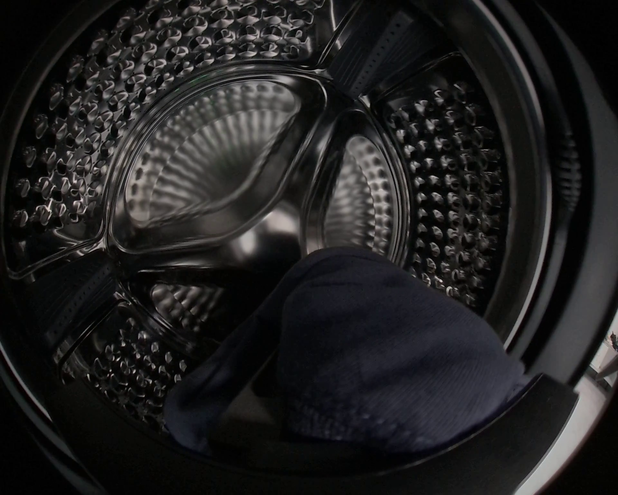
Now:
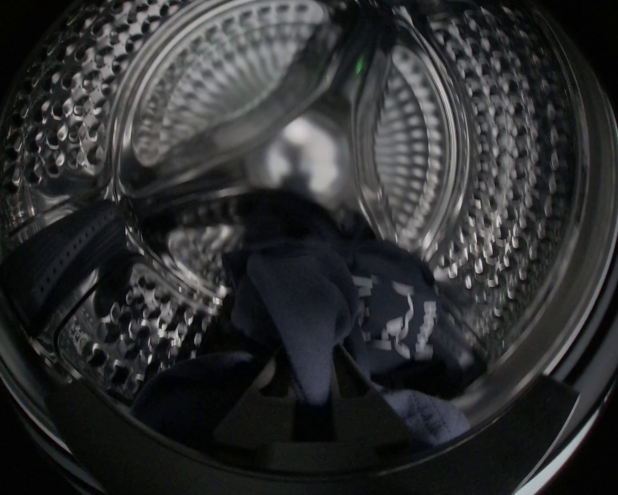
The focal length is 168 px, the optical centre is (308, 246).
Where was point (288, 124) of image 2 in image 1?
[255, 218]
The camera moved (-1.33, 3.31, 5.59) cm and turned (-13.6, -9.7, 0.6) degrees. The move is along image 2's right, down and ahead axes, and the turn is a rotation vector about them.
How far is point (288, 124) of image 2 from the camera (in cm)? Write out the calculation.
Match in image 1: (255, 218)
Lens distortion: too large to triangulate
Estimated depth ≈ 13.3 cm
